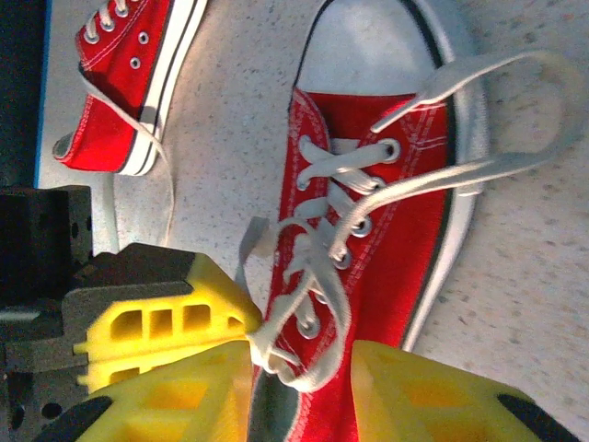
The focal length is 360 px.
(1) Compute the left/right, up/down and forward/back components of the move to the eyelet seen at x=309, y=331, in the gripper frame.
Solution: right 4 mm, down 26 mm and forward 39 mm
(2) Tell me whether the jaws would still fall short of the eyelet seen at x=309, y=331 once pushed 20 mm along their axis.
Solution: yes
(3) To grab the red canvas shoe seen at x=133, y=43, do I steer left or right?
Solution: left
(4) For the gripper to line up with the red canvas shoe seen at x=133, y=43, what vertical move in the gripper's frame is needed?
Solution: up 75 mm
